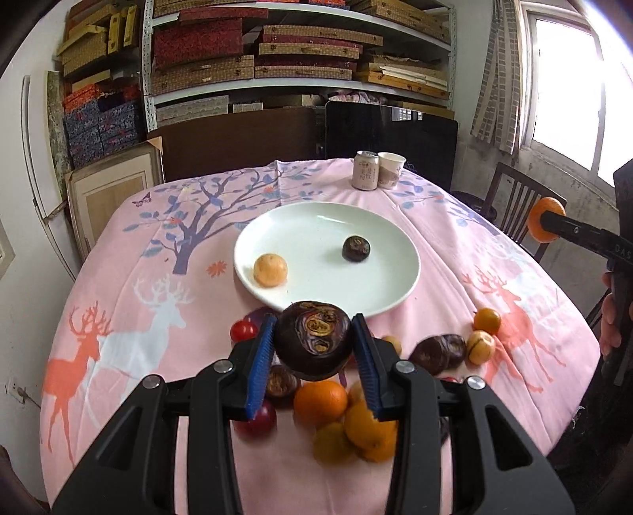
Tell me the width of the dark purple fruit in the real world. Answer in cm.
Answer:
3.6 cm
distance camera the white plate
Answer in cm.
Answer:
31.2 cm
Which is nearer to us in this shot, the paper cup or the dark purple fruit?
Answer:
the dark purple fruit
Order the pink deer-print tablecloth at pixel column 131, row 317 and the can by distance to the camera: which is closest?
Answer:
the pink deer-print tablecloth
